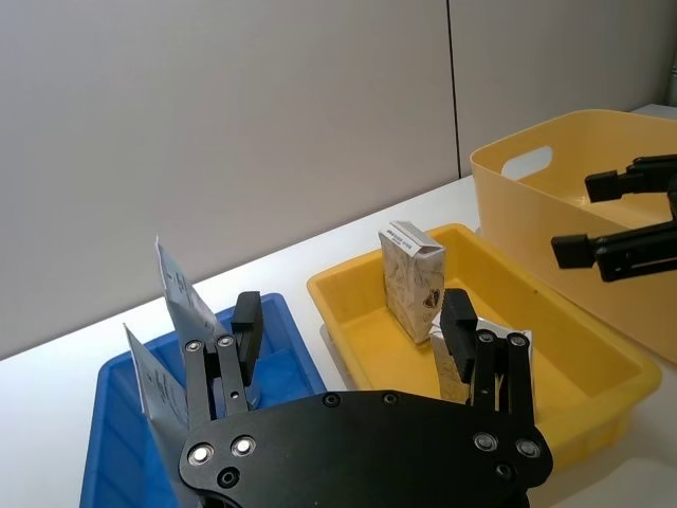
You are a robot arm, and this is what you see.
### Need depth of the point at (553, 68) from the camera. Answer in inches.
Estimated at 27.4 inches.

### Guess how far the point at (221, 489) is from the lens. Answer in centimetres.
Its depth is about 9.9 centimetres.

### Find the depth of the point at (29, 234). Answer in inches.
Roughly 17.9 inches.

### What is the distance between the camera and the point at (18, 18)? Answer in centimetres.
The depth is 37.7 centimetres.

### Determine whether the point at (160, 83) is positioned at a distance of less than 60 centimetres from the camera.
yes

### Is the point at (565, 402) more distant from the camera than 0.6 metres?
no

